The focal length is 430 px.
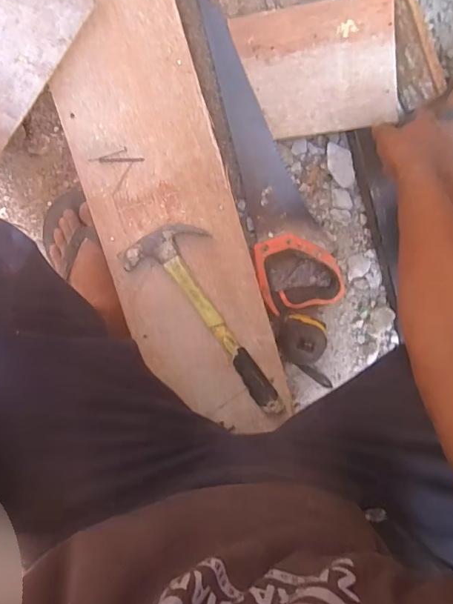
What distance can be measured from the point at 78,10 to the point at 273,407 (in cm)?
51.2

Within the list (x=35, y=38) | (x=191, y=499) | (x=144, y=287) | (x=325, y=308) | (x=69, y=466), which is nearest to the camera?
(x=69, y=466)

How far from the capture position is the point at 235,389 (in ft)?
1.924

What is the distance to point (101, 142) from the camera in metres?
0.496

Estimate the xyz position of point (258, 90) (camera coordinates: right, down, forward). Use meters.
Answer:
(0.046, -0.316, 0.613)

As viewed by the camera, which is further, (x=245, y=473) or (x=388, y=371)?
(x=388, y=371)

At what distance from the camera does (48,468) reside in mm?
306

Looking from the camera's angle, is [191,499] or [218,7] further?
[218,7]

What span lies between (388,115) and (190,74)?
0.302 metres

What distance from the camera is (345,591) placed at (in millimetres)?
266

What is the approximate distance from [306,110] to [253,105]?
7.8cm

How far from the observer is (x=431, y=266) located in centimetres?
41.1

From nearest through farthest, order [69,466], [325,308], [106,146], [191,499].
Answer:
[69,466] → [191,499] → [106,146] → [325,308]

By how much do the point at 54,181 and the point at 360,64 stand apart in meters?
0.483

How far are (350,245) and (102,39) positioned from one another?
1.590ft

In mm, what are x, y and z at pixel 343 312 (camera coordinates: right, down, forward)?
(190, 11, 756)

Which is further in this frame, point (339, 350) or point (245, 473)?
point (339, 350)

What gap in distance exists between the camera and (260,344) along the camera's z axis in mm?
579

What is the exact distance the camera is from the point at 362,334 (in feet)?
2.507

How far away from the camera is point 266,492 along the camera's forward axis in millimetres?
403

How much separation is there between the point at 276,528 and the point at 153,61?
19.00 inches

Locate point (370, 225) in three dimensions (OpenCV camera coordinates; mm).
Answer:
(226, -127, 710)

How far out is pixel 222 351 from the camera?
0.571m
